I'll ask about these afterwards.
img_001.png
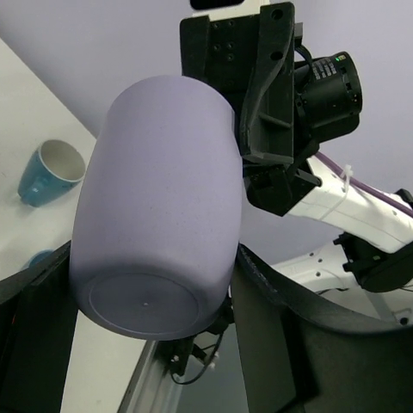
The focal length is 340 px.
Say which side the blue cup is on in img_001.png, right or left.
left

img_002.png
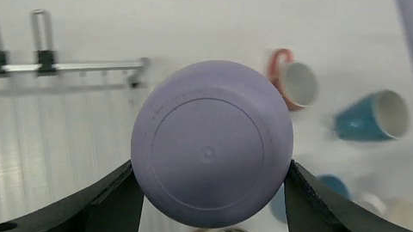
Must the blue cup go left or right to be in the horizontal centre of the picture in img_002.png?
left

